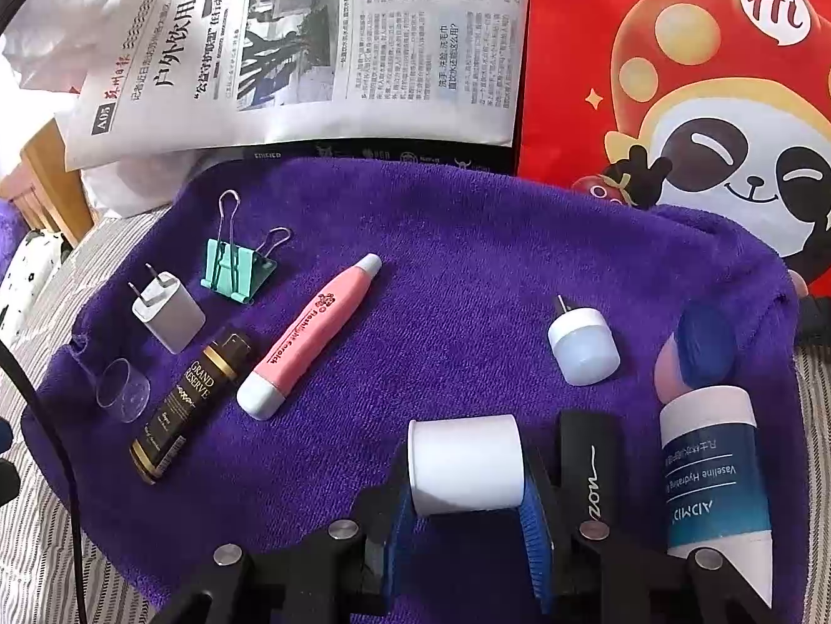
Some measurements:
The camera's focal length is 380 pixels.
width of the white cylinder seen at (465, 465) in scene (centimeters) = 3.1
